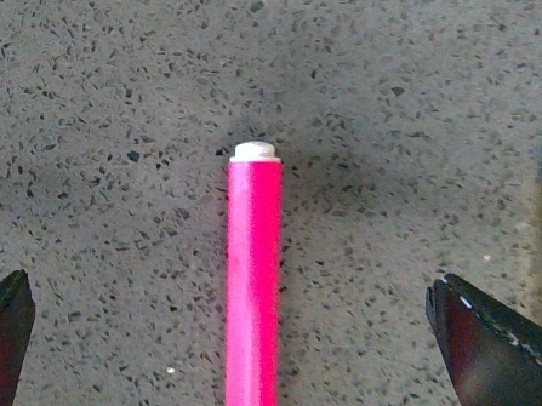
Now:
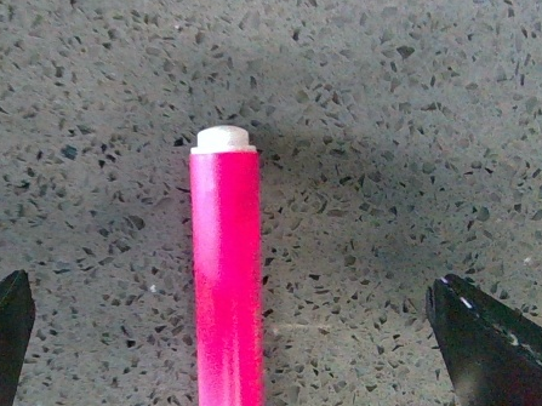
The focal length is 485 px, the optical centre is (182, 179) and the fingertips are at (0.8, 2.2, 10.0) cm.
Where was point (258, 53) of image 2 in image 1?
[284, 87]
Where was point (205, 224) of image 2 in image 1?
[238, 218]
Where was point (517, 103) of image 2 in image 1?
[482, 135]
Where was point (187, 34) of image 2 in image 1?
[229, 69]
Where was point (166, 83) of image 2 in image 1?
[211, 106]
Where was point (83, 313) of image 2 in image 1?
[137, 283]
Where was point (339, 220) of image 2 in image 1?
[341, 219]
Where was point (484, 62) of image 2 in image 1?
[458, 102]
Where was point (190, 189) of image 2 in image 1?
[228, 189]
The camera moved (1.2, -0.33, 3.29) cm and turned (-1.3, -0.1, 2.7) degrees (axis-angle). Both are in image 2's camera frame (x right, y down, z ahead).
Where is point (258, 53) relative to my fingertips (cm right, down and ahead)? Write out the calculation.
Match in image 1: (284, 87)
Lens distortion: small
With the camera's turn undone = (284, 87) rotated by (1.3, 0.1, -2.7) degrees = (281, 71)
Disparity in x = 281 - 258 = 23 px
Pixels from centre = 281 - 182 = 99 px
Depth = (focal length * move right - pixels from centre * move ahead) / disparity = (485 * 1.2 - 99 * 3.29) / 23 = (582 - 325.71) / 23 = 256.29 / 23 = 11.1 cm
Right of the camera = (x - centre x) * depth / focal length = (258 - 182) * 11.1 / 485 = 1.7 cm
Down from the camera = (y - centre y) * depth / focal length = (53 - 179) * 11.1 / 485 = -2.9 cm
From the fingertips = (right, down, depth) - fingertips = (1.7, -2.9, 11.1) - (0.8, 2.2, 10.0) = (0.9, -5.1, 1.1) cm
Is that point where the fingertips would close? no
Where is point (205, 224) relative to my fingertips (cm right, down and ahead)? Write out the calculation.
Match in image 1: (238, 218)
Lens distortion: small
With the camera's turn undone = (238, 218) rotated by (1.3, 0.1, -2.7) degrees = (240, 204)
Disparity in x = 240 - 205 = 35 px
Pixels from centre = 240 - 182 = 58 px
Depth = (focal length * move right - pixels from centre * move ahead) / disparity = (485 * 1.2 - 58 * 3.29) / 35 = (582 - 190.82) / 35 = 391.18 / 35 = 11.2 cm
Right of the camera = (x - centre x) * depth / focal length = (205 - 182) * 11.2 / 485 = 0.5 cm
Down from the camera = (y - centre y) * depth / focal length = (224 - 179) * 11.2 / 485 = 1.0 cm
From the fingertips = (right, down, depth) - fingertips = (0.5, 1.0, 11.2) - (0.8, 2.2, 10.0) = (-0.3, -1.2, 1.2) cm
Is that point where the fingertips would close? no
